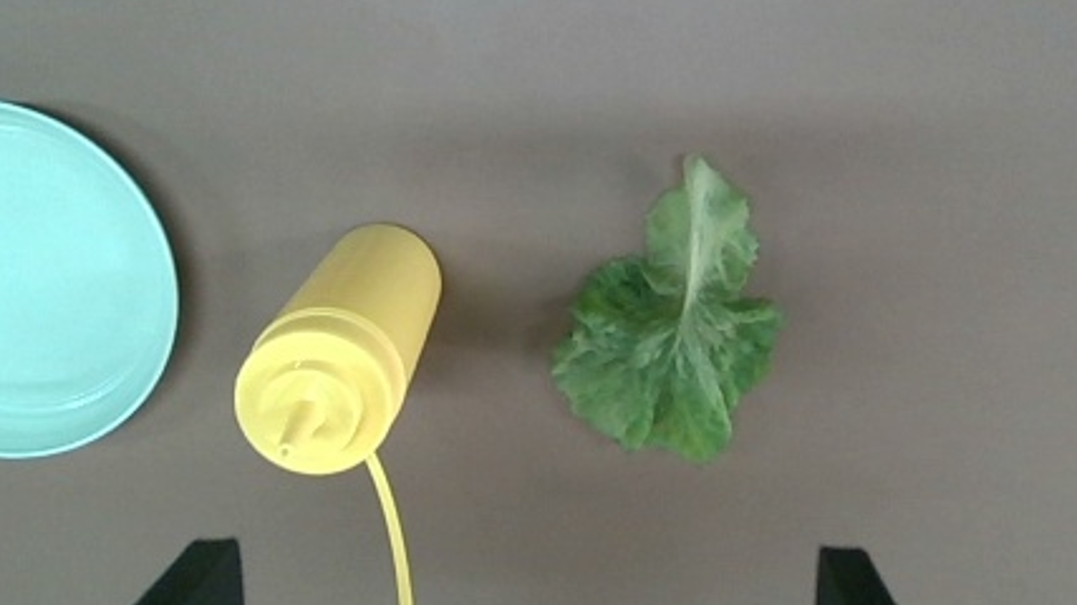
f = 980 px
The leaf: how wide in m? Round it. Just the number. 0.11
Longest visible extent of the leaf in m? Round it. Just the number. 0.15
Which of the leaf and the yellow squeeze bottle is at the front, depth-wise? yellow squeeze bottle
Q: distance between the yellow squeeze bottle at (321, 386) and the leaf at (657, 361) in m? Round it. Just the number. 0.21
